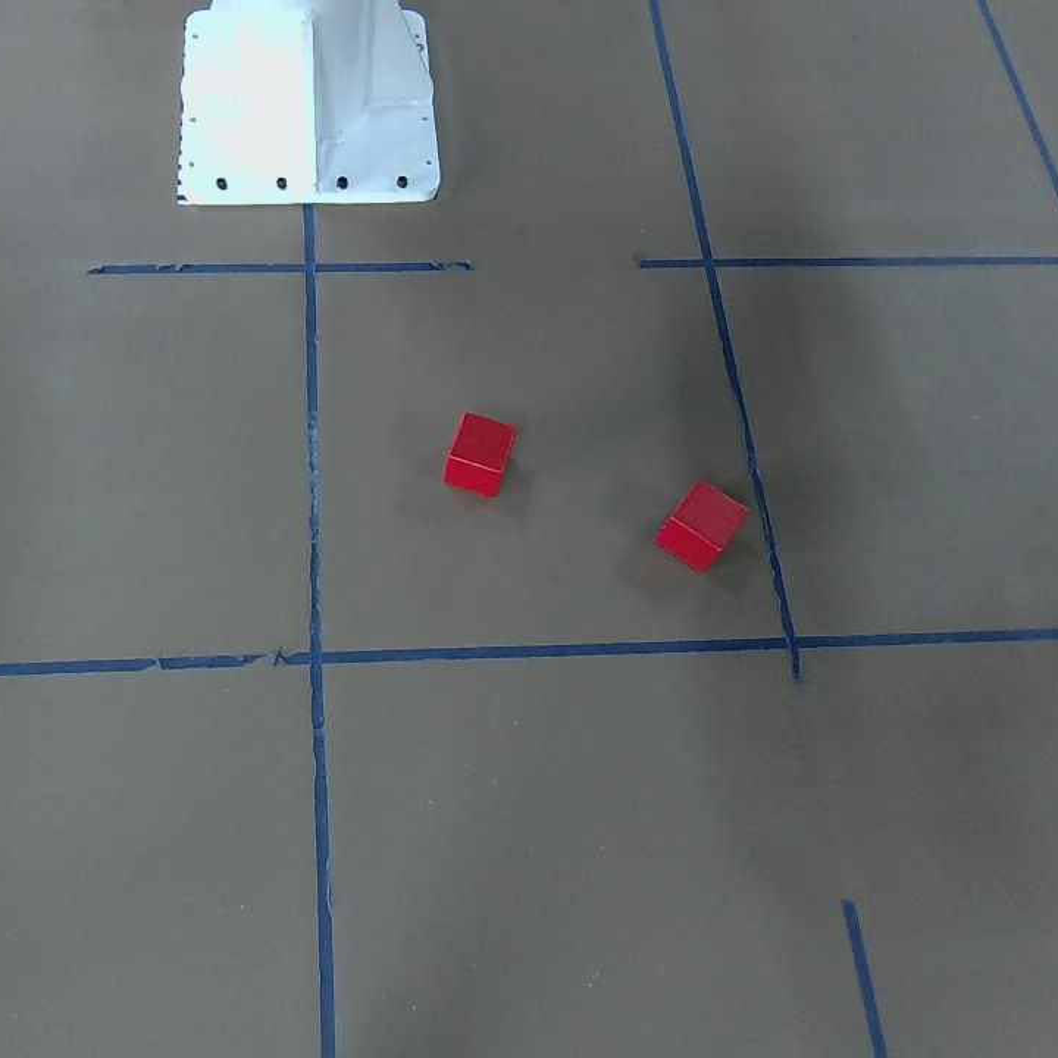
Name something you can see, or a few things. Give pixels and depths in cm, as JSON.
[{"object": "red block", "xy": [479, 456], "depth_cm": 86.3}, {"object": "white central pedestal column", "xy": [282, 100], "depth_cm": 99.6}]
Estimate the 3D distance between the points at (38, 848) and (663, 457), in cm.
62.3
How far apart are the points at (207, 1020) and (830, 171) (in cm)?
101.1
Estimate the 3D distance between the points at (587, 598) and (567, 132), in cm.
53.0
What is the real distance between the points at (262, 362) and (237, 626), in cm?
26.5
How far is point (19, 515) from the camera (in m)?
0.88
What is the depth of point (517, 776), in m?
0.81
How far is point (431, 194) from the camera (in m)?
1.03
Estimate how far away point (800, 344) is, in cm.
98.4
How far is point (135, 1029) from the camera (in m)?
0.72
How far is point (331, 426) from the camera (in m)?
0.92
